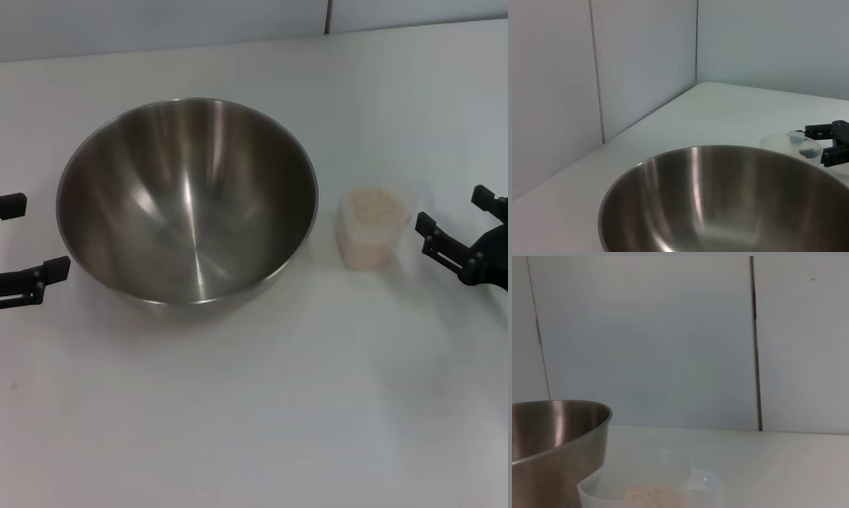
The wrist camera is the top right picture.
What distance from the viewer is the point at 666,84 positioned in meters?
0.78

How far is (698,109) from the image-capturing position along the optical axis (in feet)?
2.47

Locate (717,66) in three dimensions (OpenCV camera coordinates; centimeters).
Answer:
(9.2, -14.7, 90.4)

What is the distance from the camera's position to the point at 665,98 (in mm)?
790

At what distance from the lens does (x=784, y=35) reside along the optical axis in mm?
825

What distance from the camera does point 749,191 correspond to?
41.2cm

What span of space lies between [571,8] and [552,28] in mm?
42

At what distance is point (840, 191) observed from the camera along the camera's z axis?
13.41 inches

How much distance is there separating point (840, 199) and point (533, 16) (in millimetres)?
388

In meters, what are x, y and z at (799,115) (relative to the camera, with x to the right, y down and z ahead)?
(0.232, -0.021, 0.719)

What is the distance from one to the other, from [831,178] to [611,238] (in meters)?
0.21

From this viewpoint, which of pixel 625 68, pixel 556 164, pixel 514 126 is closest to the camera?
pixel 514 126

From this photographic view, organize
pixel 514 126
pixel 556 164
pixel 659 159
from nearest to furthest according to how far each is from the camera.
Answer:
pixel 659 159 → pixel 514 126 → pixel 556 164

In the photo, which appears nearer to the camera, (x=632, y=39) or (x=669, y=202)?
(x=669, y=202)

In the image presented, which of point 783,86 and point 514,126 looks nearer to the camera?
point 514,126

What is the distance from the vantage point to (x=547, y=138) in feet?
1.63

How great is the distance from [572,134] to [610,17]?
0.19 m

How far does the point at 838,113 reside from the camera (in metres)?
0.73

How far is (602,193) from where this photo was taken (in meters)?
0.48

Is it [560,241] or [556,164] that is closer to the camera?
[560,241]

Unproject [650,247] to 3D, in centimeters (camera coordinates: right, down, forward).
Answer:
(-3.0, 12.1, 36.7)

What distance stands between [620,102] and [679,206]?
0.930ft

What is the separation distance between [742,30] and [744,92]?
0.475ft
